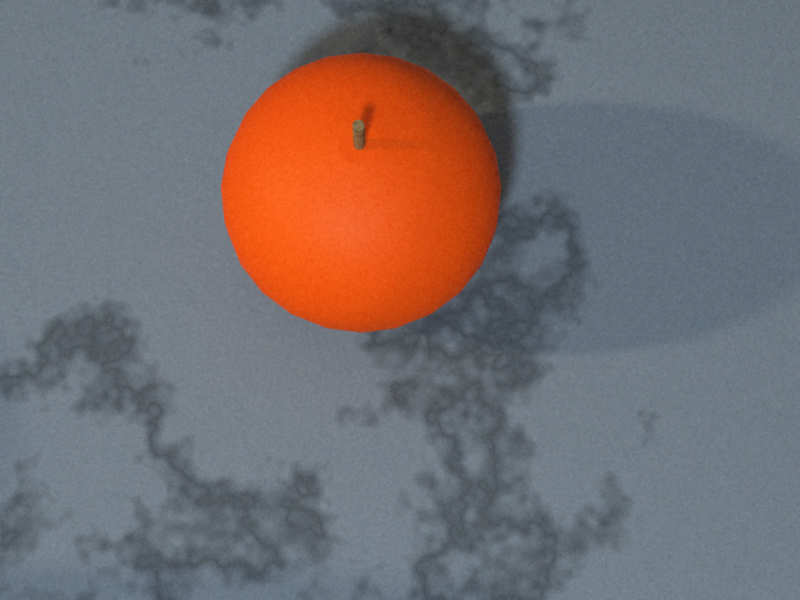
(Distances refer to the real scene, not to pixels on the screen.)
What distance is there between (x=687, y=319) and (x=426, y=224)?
0.274ft

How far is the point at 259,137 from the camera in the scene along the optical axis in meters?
0.331

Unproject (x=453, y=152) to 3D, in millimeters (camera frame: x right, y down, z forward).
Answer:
(11, -32, 328)

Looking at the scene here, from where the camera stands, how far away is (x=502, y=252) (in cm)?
37.8

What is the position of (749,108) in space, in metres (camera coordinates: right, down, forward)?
(0.089, -0.049, 0.390)

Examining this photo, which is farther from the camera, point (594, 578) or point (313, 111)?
point (594, 578)

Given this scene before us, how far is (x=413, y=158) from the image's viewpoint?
0.324m

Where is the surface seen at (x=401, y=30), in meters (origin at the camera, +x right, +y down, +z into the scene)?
(0.000, -0.069, 0.395)

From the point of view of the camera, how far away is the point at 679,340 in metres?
0.372

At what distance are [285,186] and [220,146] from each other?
66 mm

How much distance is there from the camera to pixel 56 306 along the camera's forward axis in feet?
1.225

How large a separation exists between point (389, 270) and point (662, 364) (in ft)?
0.270

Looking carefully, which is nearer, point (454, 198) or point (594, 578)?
point (454, 198)

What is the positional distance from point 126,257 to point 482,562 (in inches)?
4.49

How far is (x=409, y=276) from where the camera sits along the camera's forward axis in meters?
0.329

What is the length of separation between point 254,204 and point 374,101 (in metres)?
0.034

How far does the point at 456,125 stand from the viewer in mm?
332

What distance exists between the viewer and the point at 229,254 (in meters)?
0.377

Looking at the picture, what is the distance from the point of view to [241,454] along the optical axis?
14.30 inches

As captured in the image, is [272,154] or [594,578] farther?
[594,578]

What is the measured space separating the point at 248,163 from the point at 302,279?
0.028 meters
